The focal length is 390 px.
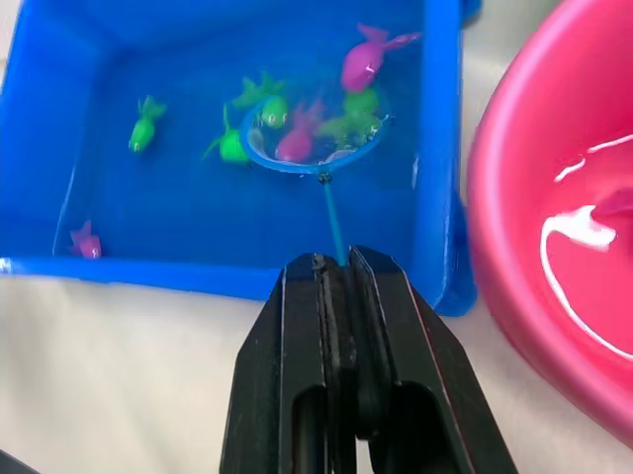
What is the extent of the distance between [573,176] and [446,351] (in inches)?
4.85

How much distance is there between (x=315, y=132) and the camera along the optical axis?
0.631ft

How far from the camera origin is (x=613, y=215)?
141 mm

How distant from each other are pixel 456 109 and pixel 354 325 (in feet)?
0.280

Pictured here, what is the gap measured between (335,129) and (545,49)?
10.2 centimetres

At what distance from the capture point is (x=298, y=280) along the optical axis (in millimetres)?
72

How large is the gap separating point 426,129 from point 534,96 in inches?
1.22

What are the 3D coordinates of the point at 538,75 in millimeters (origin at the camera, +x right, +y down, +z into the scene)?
(59, -41, 100)

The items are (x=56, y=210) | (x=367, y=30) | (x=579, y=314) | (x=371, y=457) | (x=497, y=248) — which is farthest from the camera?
(x=56, y=210)

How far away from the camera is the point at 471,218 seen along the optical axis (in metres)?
0.098

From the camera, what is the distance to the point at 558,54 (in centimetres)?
10.0

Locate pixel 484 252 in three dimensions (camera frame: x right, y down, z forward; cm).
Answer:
(4.1, 0.5, 9.4)

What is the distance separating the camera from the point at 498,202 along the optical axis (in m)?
0.094

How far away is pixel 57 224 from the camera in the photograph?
0.267m

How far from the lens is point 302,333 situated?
0.061 meters

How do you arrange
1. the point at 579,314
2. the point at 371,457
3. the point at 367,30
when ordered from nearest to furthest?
the point at 371,457, the point at 579,314, the point at 367,30

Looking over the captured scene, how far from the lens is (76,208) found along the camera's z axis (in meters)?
0.276

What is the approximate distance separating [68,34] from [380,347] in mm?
314

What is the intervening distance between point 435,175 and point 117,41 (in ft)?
0.879

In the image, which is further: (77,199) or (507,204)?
(77,199)

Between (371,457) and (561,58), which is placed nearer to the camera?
(371,457)

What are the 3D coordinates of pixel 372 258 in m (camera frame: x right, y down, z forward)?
(0.012, 0.005, 0.082)

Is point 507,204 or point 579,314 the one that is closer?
point 507,204
